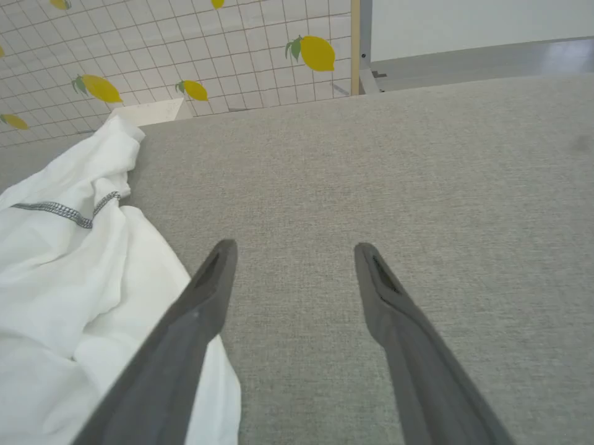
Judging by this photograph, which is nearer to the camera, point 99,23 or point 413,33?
point 99,23

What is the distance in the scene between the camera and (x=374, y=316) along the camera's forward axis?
0.285 feet

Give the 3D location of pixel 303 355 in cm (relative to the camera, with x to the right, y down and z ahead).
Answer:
(0.4, 7.2, 16.5)

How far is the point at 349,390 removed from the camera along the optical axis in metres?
0.15

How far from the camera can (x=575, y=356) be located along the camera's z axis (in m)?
0.15

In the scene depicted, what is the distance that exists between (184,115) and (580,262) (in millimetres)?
839

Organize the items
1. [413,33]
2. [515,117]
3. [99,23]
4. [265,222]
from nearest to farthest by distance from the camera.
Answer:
[265,222], [515,117], [99,23], [413,33]

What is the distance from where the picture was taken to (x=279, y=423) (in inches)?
5.79

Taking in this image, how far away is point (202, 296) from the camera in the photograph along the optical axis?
3.35 inches

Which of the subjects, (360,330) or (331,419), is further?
(360,330)

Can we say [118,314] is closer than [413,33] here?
Yes

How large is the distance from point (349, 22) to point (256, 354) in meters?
0.74

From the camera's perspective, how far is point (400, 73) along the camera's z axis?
943 millimetres

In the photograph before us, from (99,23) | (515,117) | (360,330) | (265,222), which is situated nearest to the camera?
(360,330)

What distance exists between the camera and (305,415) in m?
0.15

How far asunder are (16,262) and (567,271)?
0.35 metres

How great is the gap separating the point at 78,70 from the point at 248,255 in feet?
2.87

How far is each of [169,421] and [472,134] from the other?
294 mm

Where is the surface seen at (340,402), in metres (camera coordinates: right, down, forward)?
(0.022, 0.089, 0.151)

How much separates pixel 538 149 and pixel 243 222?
0.24m

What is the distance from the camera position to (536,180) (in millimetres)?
225

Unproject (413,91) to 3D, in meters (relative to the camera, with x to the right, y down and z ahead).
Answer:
(0.123, -0.139, 0.324)

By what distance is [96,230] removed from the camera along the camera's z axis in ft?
0.68
